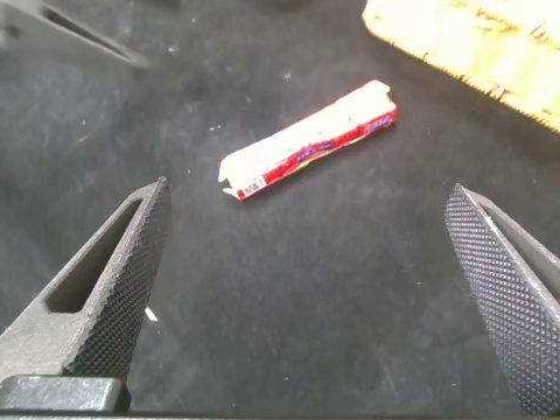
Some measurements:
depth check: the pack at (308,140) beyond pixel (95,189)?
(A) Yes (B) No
B
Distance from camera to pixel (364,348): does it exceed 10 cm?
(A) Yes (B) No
A
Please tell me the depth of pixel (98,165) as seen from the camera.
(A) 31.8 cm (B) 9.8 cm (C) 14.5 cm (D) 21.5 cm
A
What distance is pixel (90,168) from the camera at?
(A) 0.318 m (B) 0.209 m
A
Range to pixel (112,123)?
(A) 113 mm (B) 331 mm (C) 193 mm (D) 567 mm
B
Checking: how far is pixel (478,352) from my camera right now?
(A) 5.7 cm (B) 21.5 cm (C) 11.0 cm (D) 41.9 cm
B
